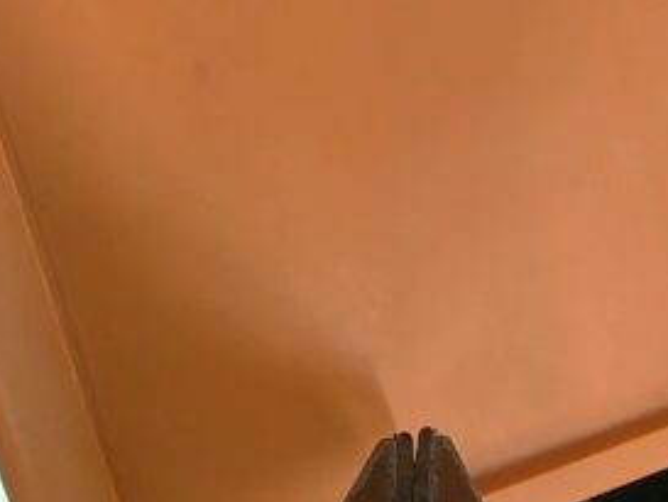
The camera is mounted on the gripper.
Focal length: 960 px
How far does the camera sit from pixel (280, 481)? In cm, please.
15.5 centimetres.
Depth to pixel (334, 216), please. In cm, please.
15.2 centimetres.
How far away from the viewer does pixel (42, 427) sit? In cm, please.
14.2 centimetres.
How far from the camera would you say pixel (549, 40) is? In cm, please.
15.7 centimetres.
